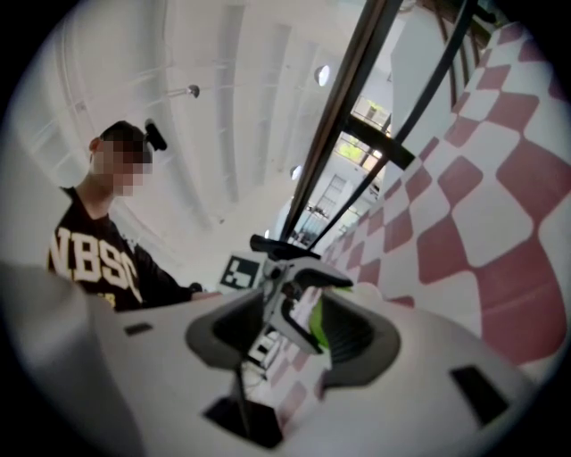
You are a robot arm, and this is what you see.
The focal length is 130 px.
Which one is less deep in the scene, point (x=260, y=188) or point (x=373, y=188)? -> Point (x=260, y=188), I think.
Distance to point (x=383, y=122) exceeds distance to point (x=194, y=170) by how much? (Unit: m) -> by 2.31 m
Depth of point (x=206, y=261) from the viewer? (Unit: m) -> I'd estimate 4.59 m.
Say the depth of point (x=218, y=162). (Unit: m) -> About 3.30 m.
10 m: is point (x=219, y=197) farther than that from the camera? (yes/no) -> no
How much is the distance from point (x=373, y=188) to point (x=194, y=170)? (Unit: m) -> 8.97 m
